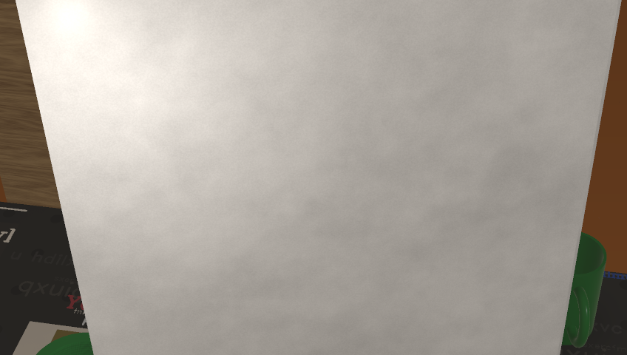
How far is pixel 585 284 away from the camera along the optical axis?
3.573ft

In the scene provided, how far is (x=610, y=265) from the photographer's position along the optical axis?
2523mm

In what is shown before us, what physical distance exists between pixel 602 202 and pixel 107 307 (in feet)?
7.27

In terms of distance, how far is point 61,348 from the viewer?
3.592ft

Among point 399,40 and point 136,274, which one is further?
point 136,274

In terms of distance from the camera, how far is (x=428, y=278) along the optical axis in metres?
0.67

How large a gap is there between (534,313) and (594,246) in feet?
1.43

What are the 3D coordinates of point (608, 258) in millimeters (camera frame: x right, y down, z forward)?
(663, 182, 2541)

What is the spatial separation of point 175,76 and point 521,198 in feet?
0.72

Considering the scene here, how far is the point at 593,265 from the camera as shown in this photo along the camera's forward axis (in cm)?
113.5

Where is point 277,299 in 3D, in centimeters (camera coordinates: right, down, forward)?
(-2.1, 7.0, 64.9)

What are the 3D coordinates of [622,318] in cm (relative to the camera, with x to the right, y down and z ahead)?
(32.0, 14.6, 117.0)

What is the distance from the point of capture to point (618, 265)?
8.281ft

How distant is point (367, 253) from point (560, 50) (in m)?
0.16

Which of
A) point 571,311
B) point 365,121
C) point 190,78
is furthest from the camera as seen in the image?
point 571,311

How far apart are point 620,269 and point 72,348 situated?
5.527 ft

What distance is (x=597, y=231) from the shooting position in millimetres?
2611

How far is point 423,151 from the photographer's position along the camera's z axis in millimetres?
604

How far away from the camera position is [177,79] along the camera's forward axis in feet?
1.77

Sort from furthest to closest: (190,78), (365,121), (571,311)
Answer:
1. (571,311)
2. (365,121)
3. (190,78)

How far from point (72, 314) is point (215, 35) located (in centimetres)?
72.7

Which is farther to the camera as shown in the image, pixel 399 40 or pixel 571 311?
pixel 571 311
